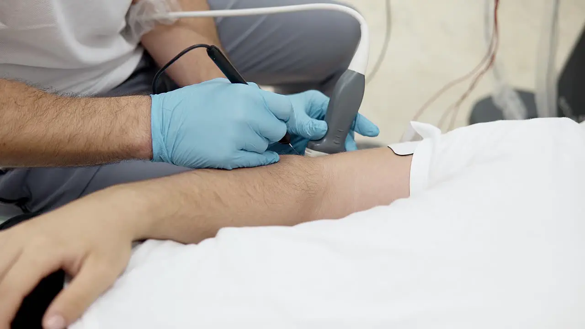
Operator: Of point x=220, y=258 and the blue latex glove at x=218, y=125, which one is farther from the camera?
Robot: The blue latex glove at x=218, y=125.
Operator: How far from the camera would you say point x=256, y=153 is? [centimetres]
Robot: 57.3 centimetres.
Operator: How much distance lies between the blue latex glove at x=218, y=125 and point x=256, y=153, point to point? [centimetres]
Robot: 5.3 centimetres.
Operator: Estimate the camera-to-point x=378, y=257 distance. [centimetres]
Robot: 42.1 centimetres.
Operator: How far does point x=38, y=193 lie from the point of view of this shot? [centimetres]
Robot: 63.8 centimetres.
